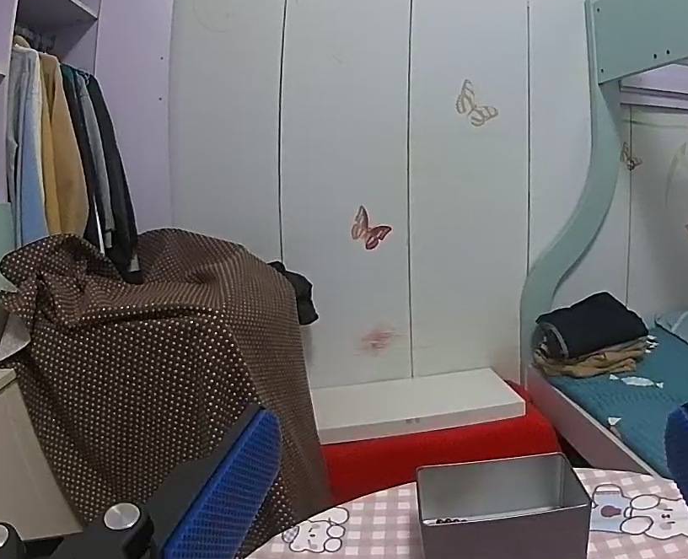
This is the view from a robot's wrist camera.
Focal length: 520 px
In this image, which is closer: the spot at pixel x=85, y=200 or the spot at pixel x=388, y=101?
The spot at pixel x=85, y=200
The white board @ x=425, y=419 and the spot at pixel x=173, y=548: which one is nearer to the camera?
The spot at pixel x=173, y=548
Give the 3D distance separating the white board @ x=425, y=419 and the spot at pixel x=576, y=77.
Around 4.1 ft
